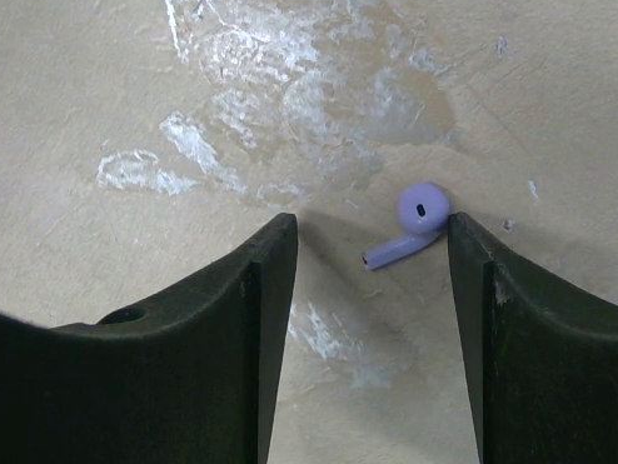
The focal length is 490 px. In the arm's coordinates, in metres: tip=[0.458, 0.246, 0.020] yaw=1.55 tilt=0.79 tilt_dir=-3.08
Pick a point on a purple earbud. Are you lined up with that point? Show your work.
Purple earbud: at (419, 206)
Spot straight below the gripper: (373, 219)
Error right in the image ≈ 0.014 m
Error up in the image ≈ 0.004 m
Image right, in the arm's axes = (cos(yaw), sin(yaw)) = (cos(1.55), sin(1.55)) = (0.021, 1.000)
Image up, in the arm's axes = (-sin(yaw), cos(yaw)) = (-1.000, 0.021)
Move = error right × image right + error up × image up = 0.014 × (0.021, 1.000) + 0.004 × (-1.000, 0.021) = (-0.004, 0.014) m
Target = tip + move = (0.458, 0.246) + (-0.004, 0.014) = (0.454, 0.260) m
Length of the move = √((-0.004)² + 0.014²) = 0.015 m
Lined up (within 0.02 m)? 0.015 < 0.02, so yes
